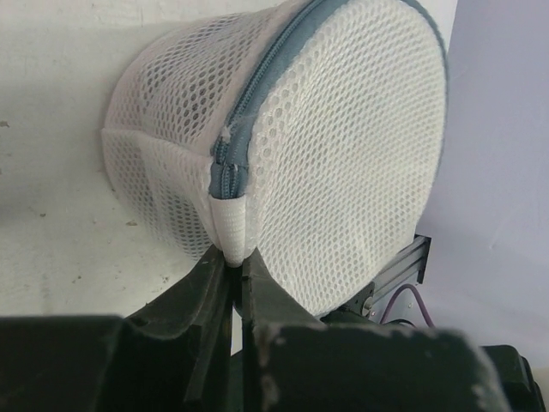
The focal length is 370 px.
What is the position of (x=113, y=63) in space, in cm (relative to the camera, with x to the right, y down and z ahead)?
(-9.0, -7.9, 20.2)

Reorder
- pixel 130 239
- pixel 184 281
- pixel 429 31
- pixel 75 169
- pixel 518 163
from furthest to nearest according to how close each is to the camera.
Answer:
pixel 518 163 → pixel 130 239 → pixel 75 169 → pixel 429 31 → pixel 184 281

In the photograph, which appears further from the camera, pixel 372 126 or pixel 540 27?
pixel 540 27

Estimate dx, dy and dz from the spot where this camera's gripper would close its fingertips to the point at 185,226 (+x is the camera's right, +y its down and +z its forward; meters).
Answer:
(-0.023, -0.010, 0.008)

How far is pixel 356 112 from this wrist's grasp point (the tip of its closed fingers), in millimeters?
84

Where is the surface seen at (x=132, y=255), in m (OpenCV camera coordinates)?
(-0.095, 0.033, 0.241)

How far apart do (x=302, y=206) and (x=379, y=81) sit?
0.066m

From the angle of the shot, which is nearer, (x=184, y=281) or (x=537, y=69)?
(x=184, y=281)

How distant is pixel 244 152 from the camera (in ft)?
0.370

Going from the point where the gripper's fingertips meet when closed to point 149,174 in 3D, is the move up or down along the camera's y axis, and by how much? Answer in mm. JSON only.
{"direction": "up", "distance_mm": 33}

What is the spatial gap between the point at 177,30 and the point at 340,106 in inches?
4.57

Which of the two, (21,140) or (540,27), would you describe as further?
(540,27)

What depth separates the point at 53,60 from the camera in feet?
0.587

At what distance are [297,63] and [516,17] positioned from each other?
1.894 feet

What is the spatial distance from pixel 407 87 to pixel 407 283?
54.8 centimetres

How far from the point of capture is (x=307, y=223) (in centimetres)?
18.2

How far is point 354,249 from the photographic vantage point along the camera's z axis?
20.5 centimetres

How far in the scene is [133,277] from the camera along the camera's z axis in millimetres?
246

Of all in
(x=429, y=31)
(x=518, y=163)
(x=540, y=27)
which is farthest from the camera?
(x=518, y=163)

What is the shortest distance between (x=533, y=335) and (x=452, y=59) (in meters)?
0.456

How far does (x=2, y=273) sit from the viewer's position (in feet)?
0.601

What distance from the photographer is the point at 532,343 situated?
2.019 ft

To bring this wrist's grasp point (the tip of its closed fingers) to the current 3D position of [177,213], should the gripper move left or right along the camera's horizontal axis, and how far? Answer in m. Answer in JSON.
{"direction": "left", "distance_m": 0.026}

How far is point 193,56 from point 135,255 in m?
0.145

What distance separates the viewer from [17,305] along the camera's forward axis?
7.59 inches

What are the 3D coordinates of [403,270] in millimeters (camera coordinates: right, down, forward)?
(218, 110, 644)

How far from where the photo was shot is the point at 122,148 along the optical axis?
18.4cm
